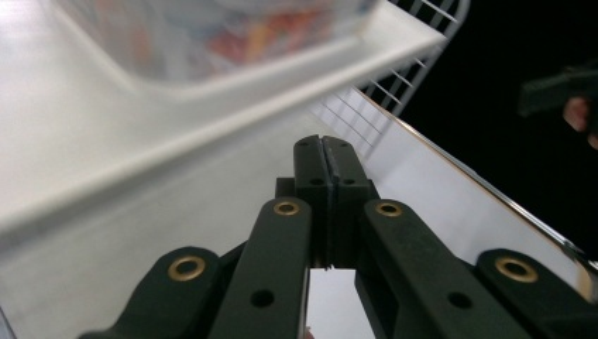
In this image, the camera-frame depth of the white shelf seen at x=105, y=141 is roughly 11.8 cm.
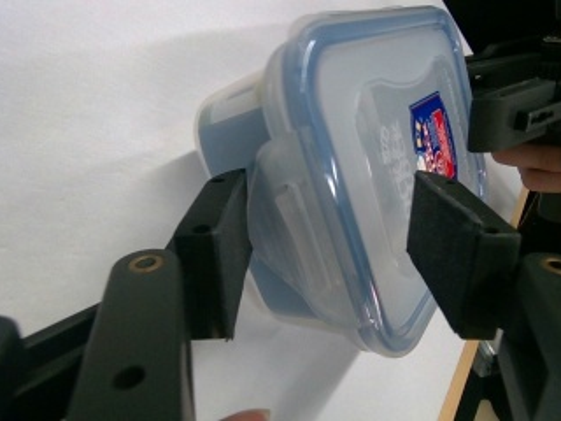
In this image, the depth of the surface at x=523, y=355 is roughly 6.4 cm.
